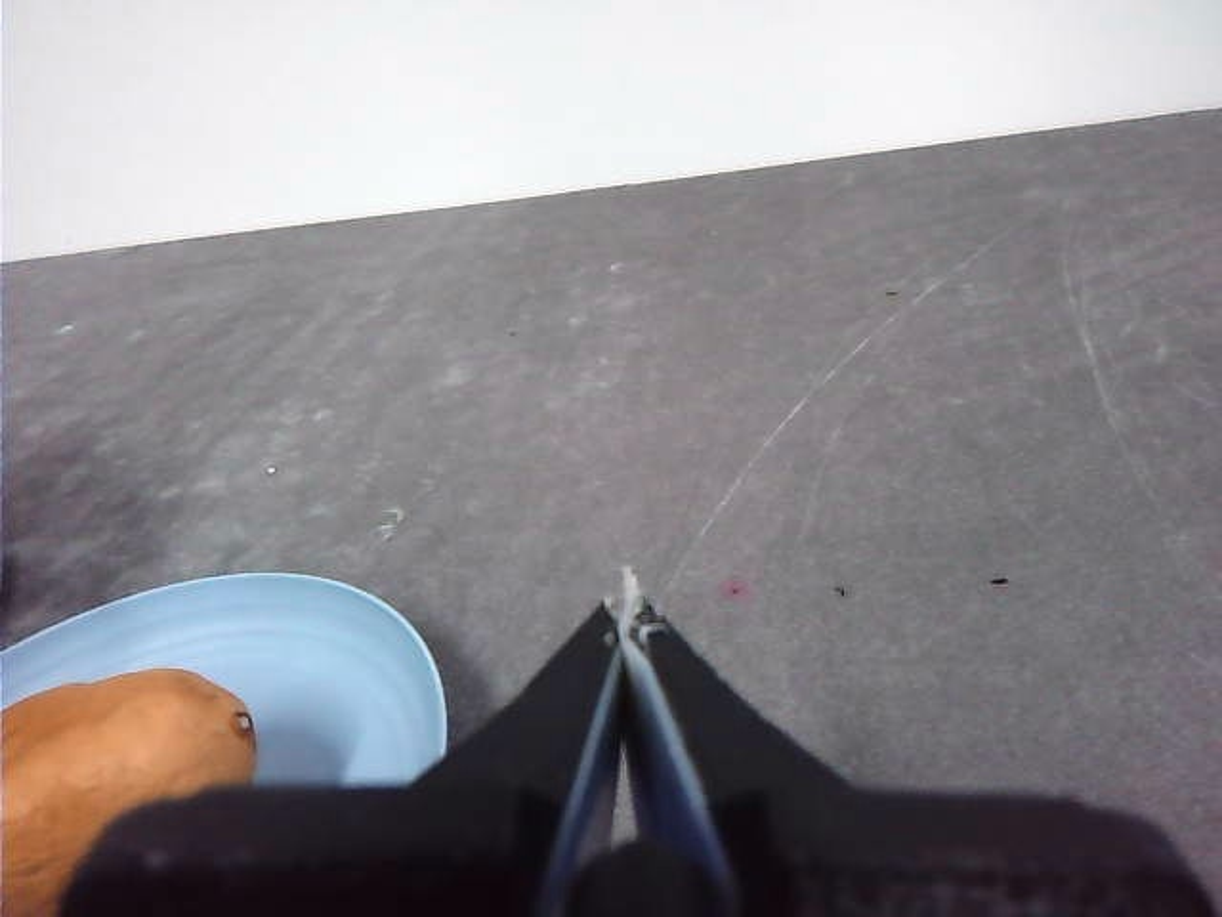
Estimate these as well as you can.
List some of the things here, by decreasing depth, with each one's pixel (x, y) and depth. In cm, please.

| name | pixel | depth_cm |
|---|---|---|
| light blue plate | [338, 688] | 29.2 |
| orange sweet potato | [79, 757] | 21.2 |

